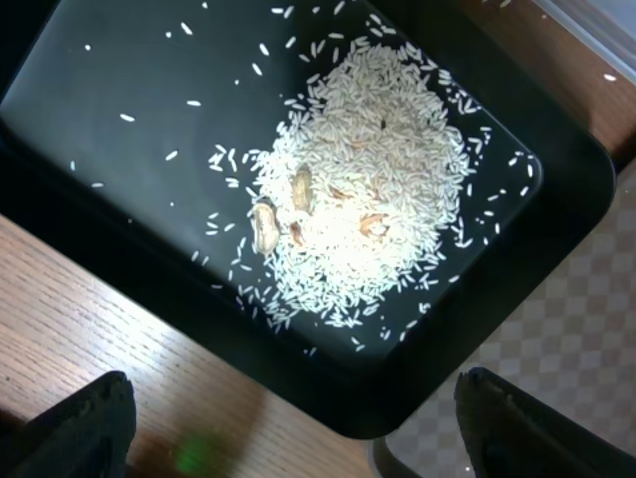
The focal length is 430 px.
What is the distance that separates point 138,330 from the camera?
0.247 meters

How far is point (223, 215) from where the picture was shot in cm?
22.9

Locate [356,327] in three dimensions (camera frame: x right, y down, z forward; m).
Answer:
(0.022, 0.052, 0.254)

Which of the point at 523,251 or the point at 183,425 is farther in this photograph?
the point at 183,425

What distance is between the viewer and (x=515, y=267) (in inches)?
9.19

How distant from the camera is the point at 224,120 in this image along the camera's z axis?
0.216 metres

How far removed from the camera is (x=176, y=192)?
223 millimetres

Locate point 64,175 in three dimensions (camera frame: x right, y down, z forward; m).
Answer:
(-0.132, -0.033, 0.216)

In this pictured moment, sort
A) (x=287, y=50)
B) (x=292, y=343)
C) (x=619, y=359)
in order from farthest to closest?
(x=619, y=359), (x=292, y=343), (x=287, y=50)

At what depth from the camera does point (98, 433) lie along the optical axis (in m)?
0.076

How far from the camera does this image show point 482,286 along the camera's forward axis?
0.797 ft

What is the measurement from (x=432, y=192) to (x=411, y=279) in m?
0.050

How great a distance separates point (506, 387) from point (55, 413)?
0.259 feet

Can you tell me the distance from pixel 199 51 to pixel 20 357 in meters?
0.204

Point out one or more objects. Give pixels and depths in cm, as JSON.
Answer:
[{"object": "black tray", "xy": [63, 119], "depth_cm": 20.9}]

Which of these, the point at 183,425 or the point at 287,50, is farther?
the point at 183,425

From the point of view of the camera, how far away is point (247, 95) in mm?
213

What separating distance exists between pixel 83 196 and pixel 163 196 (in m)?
0.042
